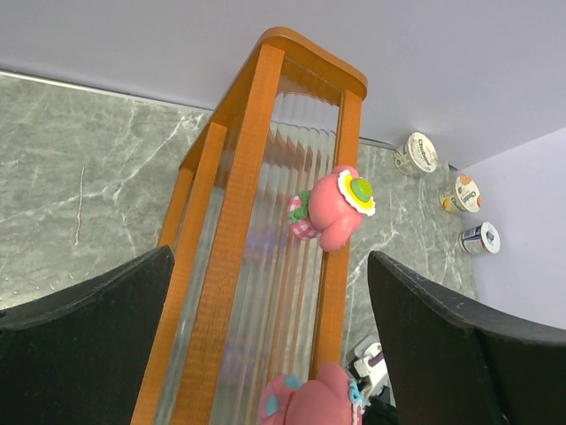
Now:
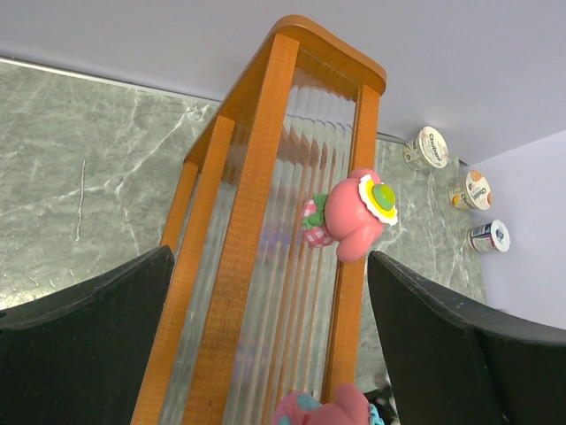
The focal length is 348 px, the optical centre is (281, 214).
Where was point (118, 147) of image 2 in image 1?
[116, 155]
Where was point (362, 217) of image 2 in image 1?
[341, 208]
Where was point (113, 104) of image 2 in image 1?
[111, 114]
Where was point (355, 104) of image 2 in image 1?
[338, 108]
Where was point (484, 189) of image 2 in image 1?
[473, 193]
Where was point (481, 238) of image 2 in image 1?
[472, 240]
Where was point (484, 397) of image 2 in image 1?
on the gripper
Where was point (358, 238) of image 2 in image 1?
[338, 228]
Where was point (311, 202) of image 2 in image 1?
[296, 197]
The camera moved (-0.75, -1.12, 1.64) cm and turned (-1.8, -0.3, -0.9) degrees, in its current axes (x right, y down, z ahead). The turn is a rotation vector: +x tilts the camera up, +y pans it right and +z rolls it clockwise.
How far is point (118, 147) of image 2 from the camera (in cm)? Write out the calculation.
In image 1: (116, 155)
Lens distortion: small
With the camera's turn undone = (116, 155) rotated by (1.8, 0.3, 0.9) degrees = (118, 141)
Disparity in y = 141 - 147 = -6 px, too small to triangulate
Estimated depth ~ 46.9 cm
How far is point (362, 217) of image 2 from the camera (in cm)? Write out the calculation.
In image 1: (341, 208)
Lens distortion: small
With the camera's turn undone = (341, 208) rotated by (1.8, 0.3, 0.9) degrees = (343, 198)
Disparity in x = 343 - 362 = -19 px
Pixels from centre = 343 - 281 = 62 px
Depth = (focal length * move right - pixels from centre * move ahead) / disparity = (348 * (-0.75) - 62 * 1.64) / (-19) = (-261 - 101.68) / (-19) = -362.68 / (-19) = 19.1 cm
